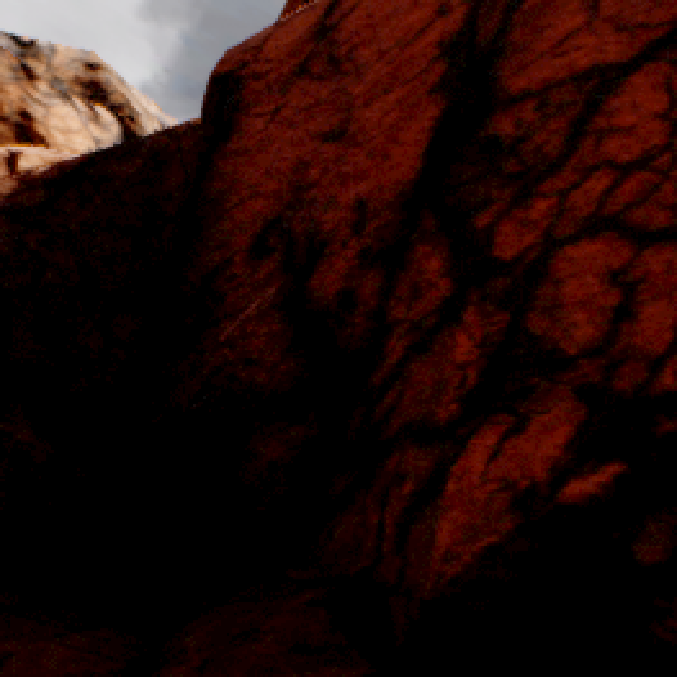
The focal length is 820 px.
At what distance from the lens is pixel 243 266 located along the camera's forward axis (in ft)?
36.5

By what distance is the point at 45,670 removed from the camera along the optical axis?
6152mm

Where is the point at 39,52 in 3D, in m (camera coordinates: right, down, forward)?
(-16.08, -15.25, 42.81)

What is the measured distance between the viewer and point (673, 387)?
22.6 feet

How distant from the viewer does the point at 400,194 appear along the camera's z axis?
1013 centimetres

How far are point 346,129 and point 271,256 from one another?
2011mm

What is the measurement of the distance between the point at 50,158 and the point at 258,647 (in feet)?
39.5

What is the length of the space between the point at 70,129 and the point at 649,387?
33.6 metres

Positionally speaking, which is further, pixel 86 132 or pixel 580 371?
pixel 86 132

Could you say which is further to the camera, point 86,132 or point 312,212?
point 86,132

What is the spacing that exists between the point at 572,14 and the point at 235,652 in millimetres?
7850

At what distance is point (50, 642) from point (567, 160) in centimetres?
670

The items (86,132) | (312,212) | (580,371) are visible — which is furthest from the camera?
(86,132)

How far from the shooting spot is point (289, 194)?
1145 cm

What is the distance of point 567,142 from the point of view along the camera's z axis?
9.08 m

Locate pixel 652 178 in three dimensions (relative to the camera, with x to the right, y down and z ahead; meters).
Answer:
(2.65, -1.38, 8.35)

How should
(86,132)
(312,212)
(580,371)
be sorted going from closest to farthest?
(580,371) → (312,212) → (86,132)

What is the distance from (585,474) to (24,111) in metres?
33.7

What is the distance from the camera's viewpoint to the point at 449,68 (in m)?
11.0

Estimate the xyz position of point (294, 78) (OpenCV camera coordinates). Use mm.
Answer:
(-790, -3851, 12831)

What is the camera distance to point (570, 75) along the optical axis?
379 inches

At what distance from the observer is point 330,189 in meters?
11.0
